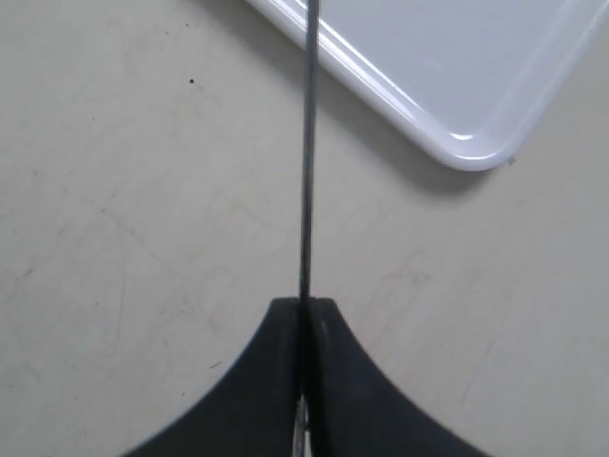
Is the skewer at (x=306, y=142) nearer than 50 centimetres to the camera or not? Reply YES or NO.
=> YES
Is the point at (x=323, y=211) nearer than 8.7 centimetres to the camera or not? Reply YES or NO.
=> NO
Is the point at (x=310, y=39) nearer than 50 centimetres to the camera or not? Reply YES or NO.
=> YES
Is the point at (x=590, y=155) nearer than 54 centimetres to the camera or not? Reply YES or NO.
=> YES
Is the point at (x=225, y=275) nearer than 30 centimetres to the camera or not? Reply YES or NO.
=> YES
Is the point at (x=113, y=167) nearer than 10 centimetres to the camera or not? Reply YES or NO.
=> NO
